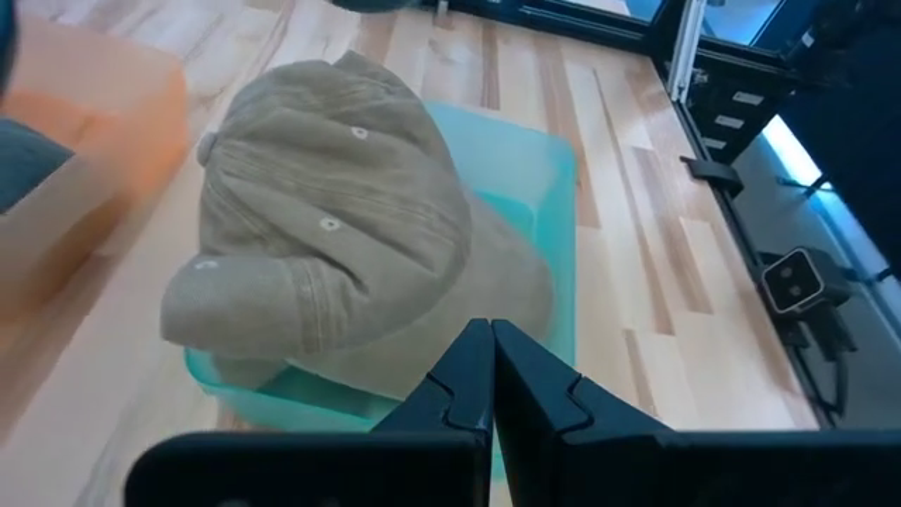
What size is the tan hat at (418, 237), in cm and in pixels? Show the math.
Actual size ≈ 20.1 cm
Edge pixels: (203, 188), (545, 267)
Apparent size = √((545 - 203)² + (267 - 188)²) = 351 px
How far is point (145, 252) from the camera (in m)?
0.303
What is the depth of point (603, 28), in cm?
64.7
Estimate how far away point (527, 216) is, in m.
0.398
